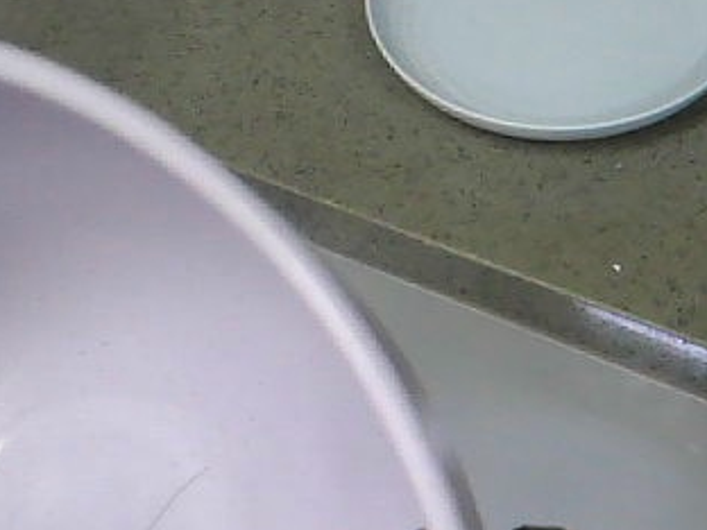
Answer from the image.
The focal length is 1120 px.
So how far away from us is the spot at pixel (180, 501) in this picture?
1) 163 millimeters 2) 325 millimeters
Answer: 1
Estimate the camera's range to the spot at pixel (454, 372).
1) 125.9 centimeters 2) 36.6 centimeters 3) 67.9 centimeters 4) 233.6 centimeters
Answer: 3
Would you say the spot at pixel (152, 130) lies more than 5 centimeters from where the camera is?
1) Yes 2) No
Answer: 1
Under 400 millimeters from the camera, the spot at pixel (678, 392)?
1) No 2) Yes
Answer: 1
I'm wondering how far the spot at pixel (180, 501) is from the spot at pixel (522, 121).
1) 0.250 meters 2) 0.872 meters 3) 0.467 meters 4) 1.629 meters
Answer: 3
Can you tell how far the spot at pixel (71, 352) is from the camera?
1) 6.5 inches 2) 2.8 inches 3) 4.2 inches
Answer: 1
